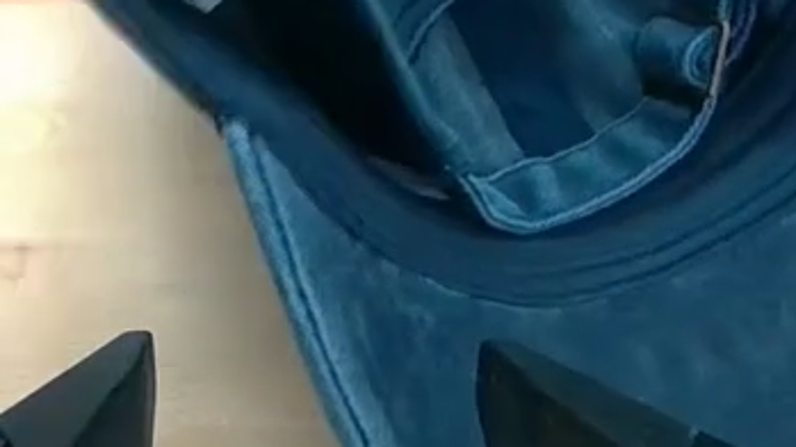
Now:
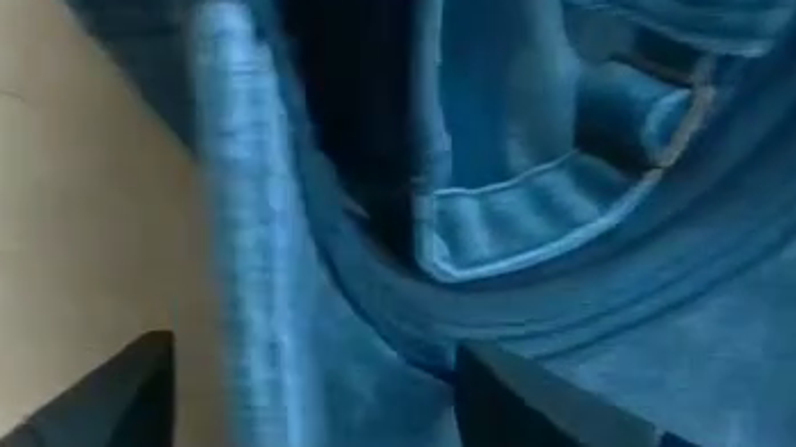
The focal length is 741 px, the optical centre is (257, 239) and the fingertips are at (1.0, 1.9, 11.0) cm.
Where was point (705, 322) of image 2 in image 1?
out of view
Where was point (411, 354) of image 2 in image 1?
[484, 294]
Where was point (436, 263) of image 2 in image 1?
[507, 222]
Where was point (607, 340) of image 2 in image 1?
[704, 253]
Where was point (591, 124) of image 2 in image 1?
[650, 73]
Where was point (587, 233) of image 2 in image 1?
[657, 168]
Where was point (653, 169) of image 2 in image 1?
[707, 100]
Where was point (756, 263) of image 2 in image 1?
out of view
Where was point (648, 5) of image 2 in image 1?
out of view
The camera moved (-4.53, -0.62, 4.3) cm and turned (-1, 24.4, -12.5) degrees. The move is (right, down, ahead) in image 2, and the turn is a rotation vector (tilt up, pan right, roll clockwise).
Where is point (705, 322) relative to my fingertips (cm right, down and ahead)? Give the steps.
Match in image 1: out of view, so can't triangulate
Depth by eye ≈ 14.1 cm
Right of the camera = (x − centre x) × depth / focal length = (705 − 257) × 14.1 / 741 = 8.5 cm
Down from the camera = (y − centre y) × depth / focal length = (322 − 239) × 14.1 / 741 = 1.6 cm
From the fingertips = (right, down, depth) − fingertips = (8.5, 1.6, 14.1) − (1.0, 1.9, 11.0) = (7.5, -0.3, 3.1) cm
If I closed now, would that point be between the fingertips? no
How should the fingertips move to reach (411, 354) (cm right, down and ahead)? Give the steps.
Match in image 1: (484, 294)
Lens distortion: small
Corrected for the turn = (484, 294) rotated by (1, -24.4, 12.5) degrees = (148, 291)
Disparity in x = 148 − 411 = -263 px
Pixels from centre = 148 − 257 = -109 px
Depth = (focal length × move right − pixels from centre × move ahead) / disparity = (741 × (-4.53) − (-109) × 4.3) / (-263) = (-3356.73 − (-468.7)) / (-263) = -2888.03 / (-263) = 11.0 cm
Right of the camera = (x − centre x) × depth / focal length = (411 − 257) × 11.0 / 741 = 2.3 cm
Down from the camera = (y − centre y) × depth / focal length = (354 − 239) × 11.0 / 741 = 1.7 cm
From the fingertips = (right, down, depth) − fingertips = (2.3, 1.7, 11.0) − (1.0, 1.9, 11.0) = (1.3, -0.2, 0.0) cm
If I closed now, would that point be between the fingertips? yes
